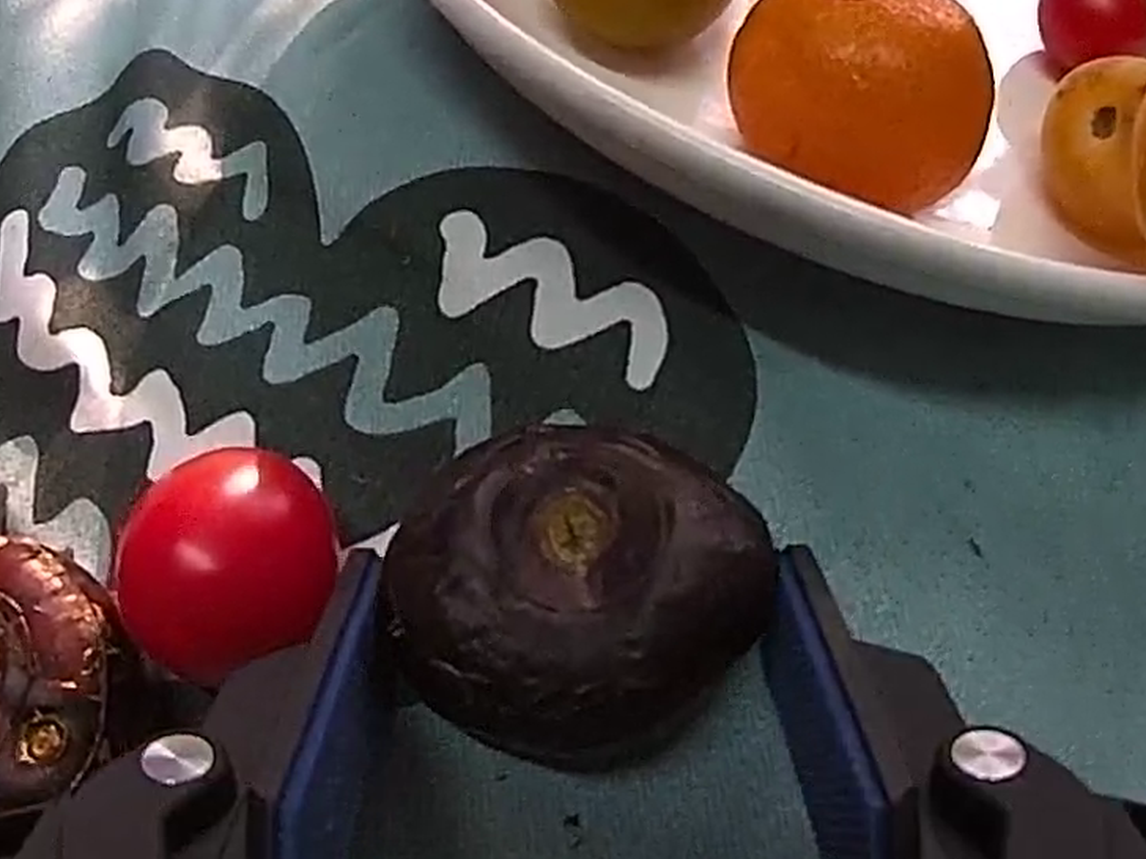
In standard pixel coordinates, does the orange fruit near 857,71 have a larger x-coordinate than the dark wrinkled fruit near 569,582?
Yes
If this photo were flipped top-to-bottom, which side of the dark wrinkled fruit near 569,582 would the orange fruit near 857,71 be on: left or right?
Right
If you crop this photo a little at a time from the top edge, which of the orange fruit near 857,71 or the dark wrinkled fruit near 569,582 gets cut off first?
The orange fruit
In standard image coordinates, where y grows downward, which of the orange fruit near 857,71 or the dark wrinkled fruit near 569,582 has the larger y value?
The dark wrinkled fruit
